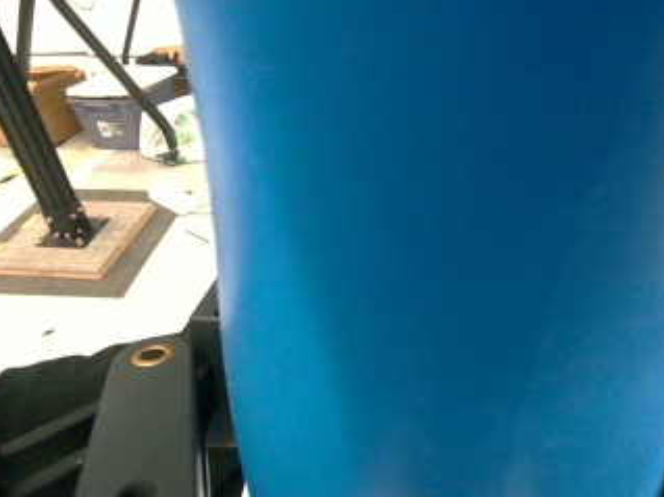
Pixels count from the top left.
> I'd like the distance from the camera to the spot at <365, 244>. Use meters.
Looks like 0.046 m.
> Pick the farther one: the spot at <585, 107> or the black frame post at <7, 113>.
The black frame post at <7, 113> is the more distant one.
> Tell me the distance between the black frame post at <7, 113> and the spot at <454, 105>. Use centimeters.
About 175.3 cm, straight-line.
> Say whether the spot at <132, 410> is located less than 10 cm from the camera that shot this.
yes
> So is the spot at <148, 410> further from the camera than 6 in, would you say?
no
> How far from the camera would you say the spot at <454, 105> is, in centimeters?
3.9 cm or so.
